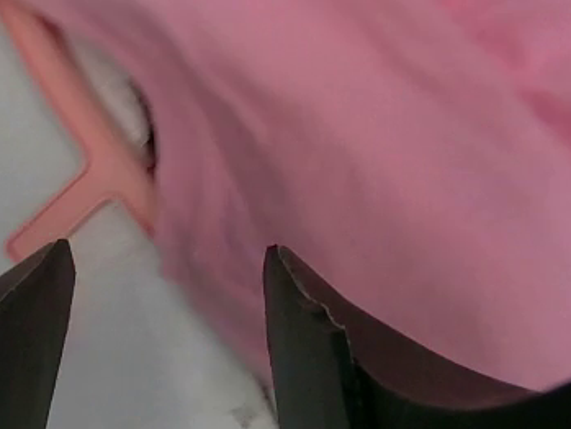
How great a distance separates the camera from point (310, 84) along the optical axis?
200mm

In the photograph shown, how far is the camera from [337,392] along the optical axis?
80mm

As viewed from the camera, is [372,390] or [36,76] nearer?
[372,390]

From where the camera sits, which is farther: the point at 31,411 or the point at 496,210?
the point at 496,210

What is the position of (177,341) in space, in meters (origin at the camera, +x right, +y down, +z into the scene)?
(-0.042, 0.049, 0.249)

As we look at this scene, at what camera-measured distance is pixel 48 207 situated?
0.832 feet

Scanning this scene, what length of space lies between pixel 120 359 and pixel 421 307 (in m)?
0.12

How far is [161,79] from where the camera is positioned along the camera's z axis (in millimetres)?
219

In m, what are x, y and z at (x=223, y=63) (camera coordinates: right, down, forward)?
(-0.020, -0.048, 0.200)

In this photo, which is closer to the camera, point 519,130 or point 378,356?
point 378,356

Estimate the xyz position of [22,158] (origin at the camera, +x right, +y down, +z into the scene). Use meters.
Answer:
(-0.110, -0.024, 0.256)

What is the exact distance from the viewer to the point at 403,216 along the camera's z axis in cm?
20.0

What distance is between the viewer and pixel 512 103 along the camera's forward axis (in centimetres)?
21.4

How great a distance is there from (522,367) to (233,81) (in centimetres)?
12.3

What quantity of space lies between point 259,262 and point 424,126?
0.07m

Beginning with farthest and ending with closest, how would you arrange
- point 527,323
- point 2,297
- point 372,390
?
point 527,323
point 2,297
point 372,390

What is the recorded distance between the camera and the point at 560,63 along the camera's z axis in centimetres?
23.4

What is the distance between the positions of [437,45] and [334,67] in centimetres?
3.4

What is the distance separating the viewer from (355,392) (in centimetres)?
7.6

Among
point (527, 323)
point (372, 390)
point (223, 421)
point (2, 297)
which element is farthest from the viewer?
point (223, 421)

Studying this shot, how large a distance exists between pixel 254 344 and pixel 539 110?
127 mm

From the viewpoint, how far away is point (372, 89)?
20.4cm
